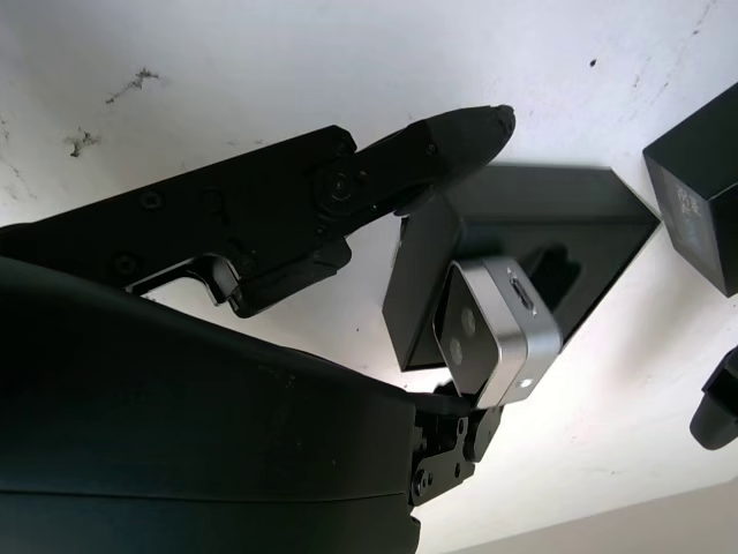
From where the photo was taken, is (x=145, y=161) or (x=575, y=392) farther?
(x=575, y=392)

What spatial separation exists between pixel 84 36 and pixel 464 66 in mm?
111

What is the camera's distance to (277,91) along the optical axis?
0.465 feet

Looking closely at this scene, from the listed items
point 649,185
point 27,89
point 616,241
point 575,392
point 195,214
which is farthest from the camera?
point 575,392

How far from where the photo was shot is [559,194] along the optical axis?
6.56 inches

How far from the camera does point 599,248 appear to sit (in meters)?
0.174

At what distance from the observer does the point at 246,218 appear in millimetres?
80

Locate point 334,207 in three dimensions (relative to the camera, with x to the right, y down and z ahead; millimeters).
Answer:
(-9, -14, 89)

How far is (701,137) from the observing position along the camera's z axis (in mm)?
182

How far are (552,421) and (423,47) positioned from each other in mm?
350

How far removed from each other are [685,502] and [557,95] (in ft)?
2.929

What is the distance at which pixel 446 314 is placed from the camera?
16.3cm

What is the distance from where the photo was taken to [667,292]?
0.288 metres

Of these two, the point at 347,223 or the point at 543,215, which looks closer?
the point at 347,223

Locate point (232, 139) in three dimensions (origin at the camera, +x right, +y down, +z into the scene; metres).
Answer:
(-0.048, -0.046, 0.149)

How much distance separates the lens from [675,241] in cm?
24.1

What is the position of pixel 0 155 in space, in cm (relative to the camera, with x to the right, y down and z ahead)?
(-11.4, -3.7, 13.5)

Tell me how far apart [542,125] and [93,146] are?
157 mm

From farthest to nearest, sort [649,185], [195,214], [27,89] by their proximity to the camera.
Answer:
[649,185] > [27,89] > [195,214]

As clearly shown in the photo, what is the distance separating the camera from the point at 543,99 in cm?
16.7

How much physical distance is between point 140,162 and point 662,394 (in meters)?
0.455

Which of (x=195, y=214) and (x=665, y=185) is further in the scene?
(x=665, y=185)

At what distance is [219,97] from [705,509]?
0.962 meters
